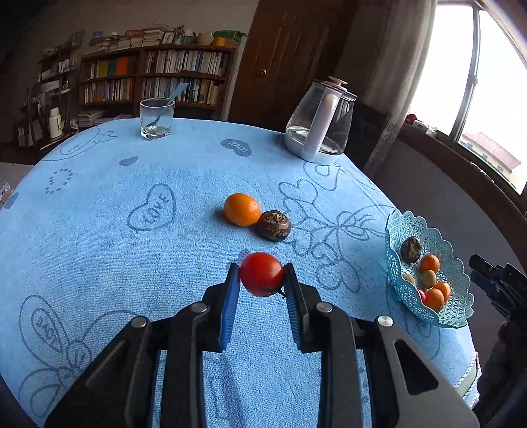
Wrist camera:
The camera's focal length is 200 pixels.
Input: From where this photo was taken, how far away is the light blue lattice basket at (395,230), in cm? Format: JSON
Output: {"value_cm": 27.2}
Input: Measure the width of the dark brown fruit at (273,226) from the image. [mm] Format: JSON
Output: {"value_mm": 38}
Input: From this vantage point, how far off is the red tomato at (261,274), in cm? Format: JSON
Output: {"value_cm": 10.9}
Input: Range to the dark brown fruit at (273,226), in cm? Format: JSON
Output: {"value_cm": 22.2}
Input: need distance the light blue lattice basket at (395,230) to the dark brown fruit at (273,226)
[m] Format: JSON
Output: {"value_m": 0.207}
